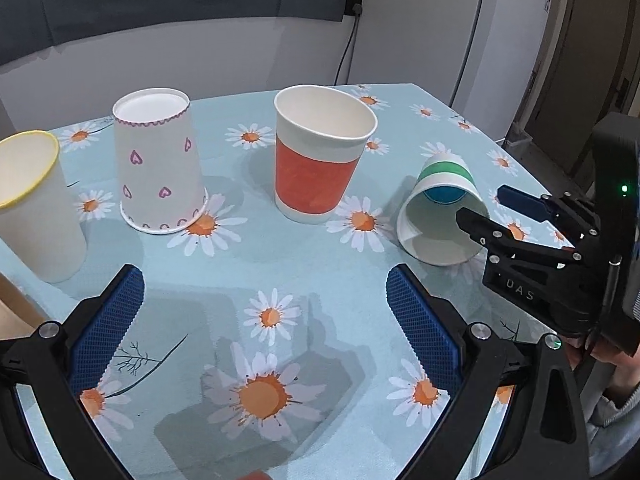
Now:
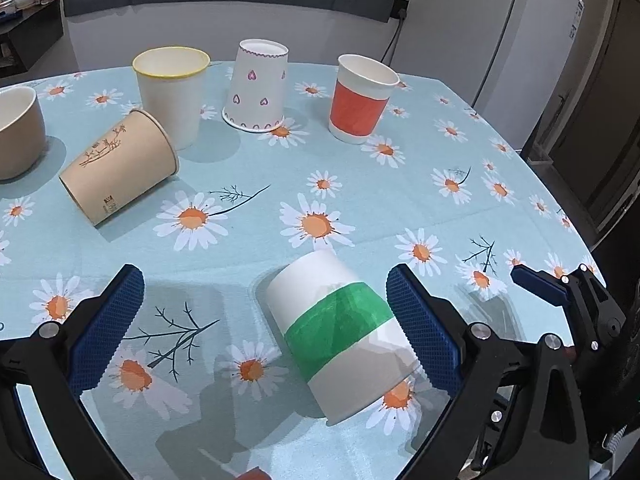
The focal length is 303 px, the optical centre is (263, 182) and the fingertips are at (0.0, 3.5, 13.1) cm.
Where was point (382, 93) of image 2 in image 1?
[347, 153]
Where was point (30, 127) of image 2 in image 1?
out of view
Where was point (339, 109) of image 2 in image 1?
[286, 178]
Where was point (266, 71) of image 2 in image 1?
[158, 146]
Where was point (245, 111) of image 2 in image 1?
[142, 208]
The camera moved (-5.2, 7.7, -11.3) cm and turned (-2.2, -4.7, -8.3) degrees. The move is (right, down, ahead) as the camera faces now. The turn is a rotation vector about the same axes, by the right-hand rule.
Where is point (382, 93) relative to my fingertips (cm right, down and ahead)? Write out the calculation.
In image 1: (347, 153)
Lens distortion: too large to triangulate
Depth ≈ 29.3 cm
Right of the camera ≈ 12.6 cm
Down from the camera ≈ -9.3 cm
Offset = (right, down, depth) − fingertips = (12.6, -9.3, 29.3) − (0.0, 3.5, 13.1) = (12.6, -12.8, 16.2) cm
Is that point where the fingertips would close? no
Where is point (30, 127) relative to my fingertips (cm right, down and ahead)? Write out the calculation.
In image 1: out of view, so can't triangulate
Depth ≈ 22.7 cm
Right of the camera ≈ -22.8 cm
Down from the camera ≈ -5.4 cm
Offset = (right, down, depth) − fingertips = (-22.8, -5.4, 22.7) − (0.0, 3.5, 13.1) = (-22.8, -8.9, 9.6) cm
Is that point where the fingertips would close? no
